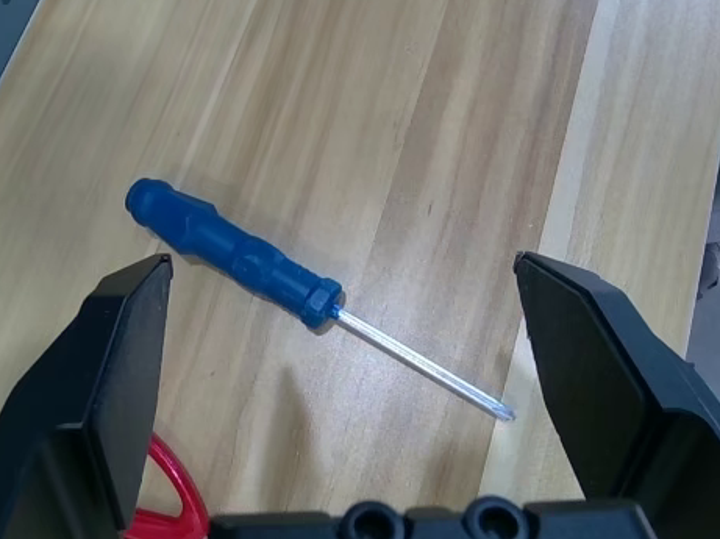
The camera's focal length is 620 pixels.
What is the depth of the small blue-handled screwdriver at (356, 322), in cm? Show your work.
Real size: about 15.6 cm
Edge pixels: (129, 190), (512, 413)
Size in the image = sqrt((512 - 129)^2 + (413 - 190)^2) = 443 px
Depth = focal length * real size / size in the image = 620 * 15.6 / 443 = 21.8 cm
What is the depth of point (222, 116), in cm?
25.0
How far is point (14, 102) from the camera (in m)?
0.259
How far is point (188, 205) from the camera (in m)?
0.221
